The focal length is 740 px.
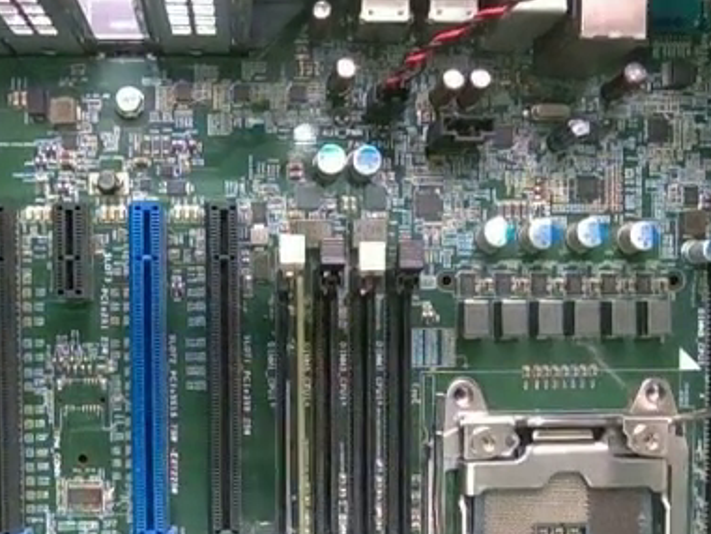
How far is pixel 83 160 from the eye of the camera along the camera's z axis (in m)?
0.201

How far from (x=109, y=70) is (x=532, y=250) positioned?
5.04 inches

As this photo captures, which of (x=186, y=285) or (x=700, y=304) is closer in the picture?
(x=186, y=285)

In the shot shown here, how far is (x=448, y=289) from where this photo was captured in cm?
21.5

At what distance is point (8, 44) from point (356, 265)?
0.368 ft

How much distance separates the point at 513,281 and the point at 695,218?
0.055 meters

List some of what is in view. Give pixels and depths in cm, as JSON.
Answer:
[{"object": "empty CPU socket", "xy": [560, 525], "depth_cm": 21.3}, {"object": "motherboard", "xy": [98, 253], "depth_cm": 20.0}, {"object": "ram", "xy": [302, 405], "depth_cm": 20.4}]

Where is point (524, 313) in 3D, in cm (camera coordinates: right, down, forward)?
(4.6, 1.3, 21.1)

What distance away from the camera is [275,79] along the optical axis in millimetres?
212

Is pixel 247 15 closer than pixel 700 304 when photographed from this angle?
Yes

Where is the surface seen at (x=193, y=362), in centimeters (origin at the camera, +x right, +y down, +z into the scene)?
(-4.5, 2.7, 20.2)

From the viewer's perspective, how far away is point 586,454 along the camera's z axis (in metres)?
0.212

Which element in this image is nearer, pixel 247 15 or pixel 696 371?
pixel 247 15

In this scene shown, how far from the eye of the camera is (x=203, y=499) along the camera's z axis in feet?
0.655

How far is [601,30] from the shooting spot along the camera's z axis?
19.6 centimetres

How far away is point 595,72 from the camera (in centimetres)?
21.9

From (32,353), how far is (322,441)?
85 mm

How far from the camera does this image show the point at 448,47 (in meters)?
0.219
